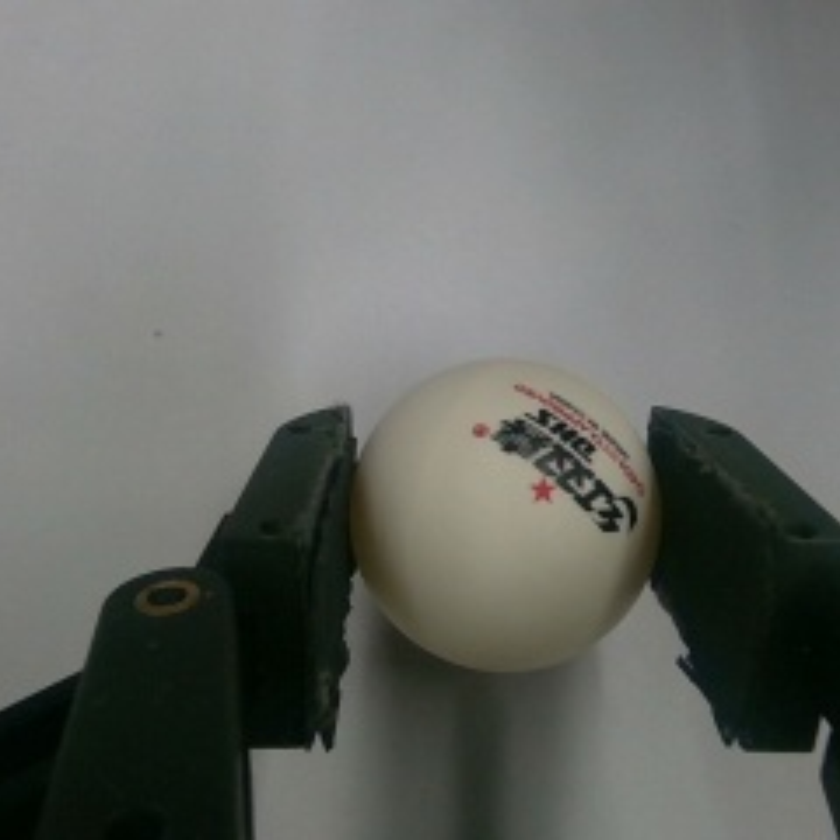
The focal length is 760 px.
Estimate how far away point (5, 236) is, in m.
0.149
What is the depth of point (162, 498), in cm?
13.3
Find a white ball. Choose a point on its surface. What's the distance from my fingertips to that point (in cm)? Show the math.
Where the fingertips would meet: pixel (499, 470), depth: about 11.4 cm
White ball: pixel (502, 484), depth: about 7.1 cm
Forward = object depth - fingertip depth = 7.1 - 11.4 = -4.3 cm
Right of the fingertips: about -0.3 cm
Down from the fingertips: about -0.1 cm
Total distance = sqrt(forward^2 + right^2 + down^2) = sqrt((-4.3)^2 + (-0.3)^2 + (-0.1)^2) = 4.3 cm
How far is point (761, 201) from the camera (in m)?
0.152
